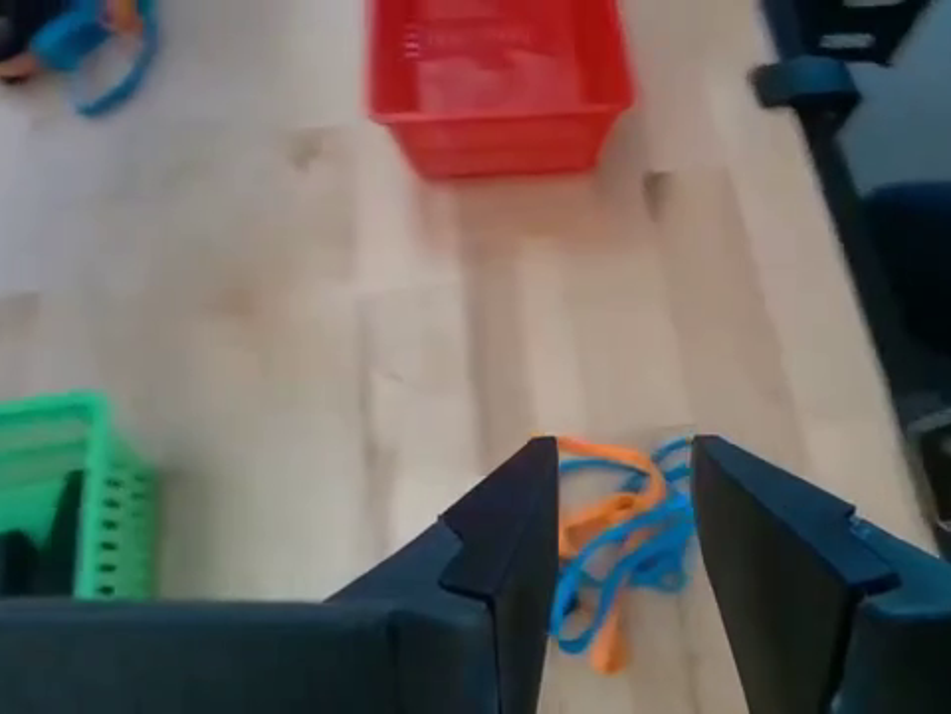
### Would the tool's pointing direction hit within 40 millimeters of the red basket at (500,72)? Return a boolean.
false

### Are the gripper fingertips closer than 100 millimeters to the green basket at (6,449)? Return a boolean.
false

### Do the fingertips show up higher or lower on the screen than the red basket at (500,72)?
lower

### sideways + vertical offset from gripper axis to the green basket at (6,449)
left 202 millimeters; down 47 millimeters

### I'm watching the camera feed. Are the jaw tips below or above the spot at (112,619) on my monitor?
above

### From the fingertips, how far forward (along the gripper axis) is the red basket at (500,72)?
276 millimeters

